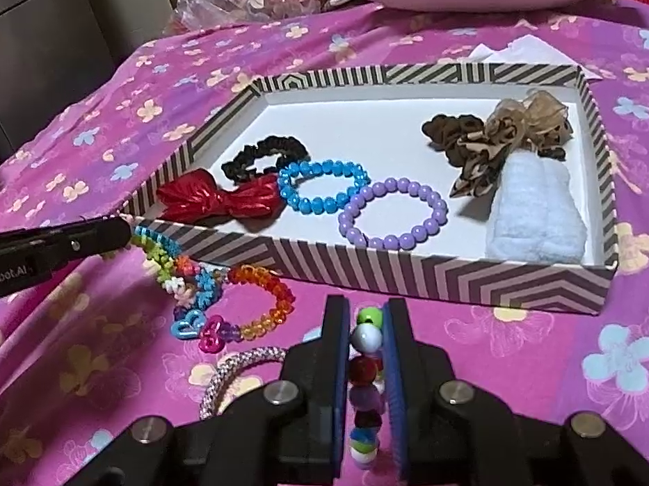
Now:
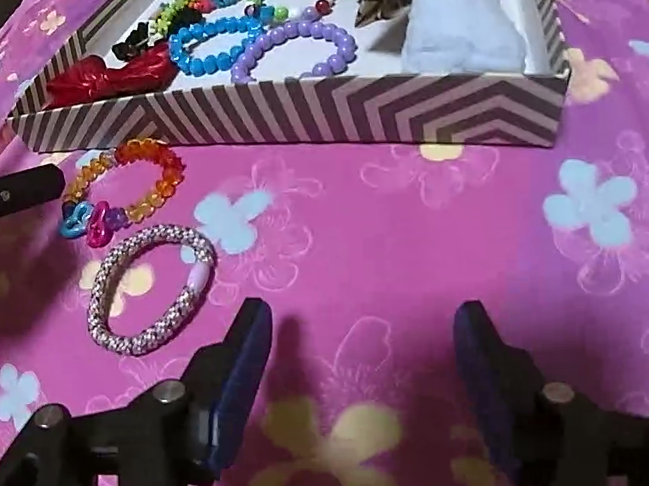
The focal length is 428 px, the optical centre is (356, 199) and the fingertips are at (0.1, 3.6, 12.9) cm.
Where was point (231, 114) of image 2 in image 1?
[346, 267]
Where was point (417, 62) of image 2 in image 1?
[501, 244]
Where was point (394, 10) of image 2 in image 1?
[484, 187]
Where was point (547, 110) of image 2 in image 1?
[598, 291]
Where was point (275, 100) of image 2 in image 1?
[387, 264]
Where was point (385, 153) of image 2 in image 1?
[466, 312]
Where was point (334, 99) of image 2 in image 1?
[435, 271]
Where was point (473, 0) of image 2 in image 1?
[548, 188]
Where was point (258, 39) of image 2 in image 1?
[362, 190]
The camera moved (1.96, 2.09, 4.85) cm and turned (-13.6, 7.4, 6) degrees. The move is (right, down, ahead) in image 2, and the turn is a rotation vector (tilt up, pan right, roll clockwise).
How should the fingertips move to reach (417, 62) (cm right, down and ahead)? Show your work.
In image 1: (501, 244)
Lens distortion: too large to triangulate
Estimated depth: about 16.0 cm
Right of the camera: about 2.4 cm
Down from the camera: about -5.4 cm
From the fingertips = (right, down, depth) - fingertips = (2.4, -5.4, 16.0) - (0.1, 3.6, 12.9) = (2.3, -9.0, 3.1) cm
If I closed now, would that point be between the fingertips? no
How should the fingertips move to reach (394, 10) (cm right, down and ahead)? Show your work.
In image 1: (484, 187)
Lens distortion: too large to triangulate
Estimated depth: about 19.0 cm
Right of the camera: about 1.8 cm
Down from the camera: about -9.1 cm
From the fingertips = (right, down, depth) - fingertips = (1.8, -9.1, 19.0) - (0.1, 3.6, 12.9) = (1.7, -12.7, 6.1) cm
If I closed now, would that point be between the fingertips? no
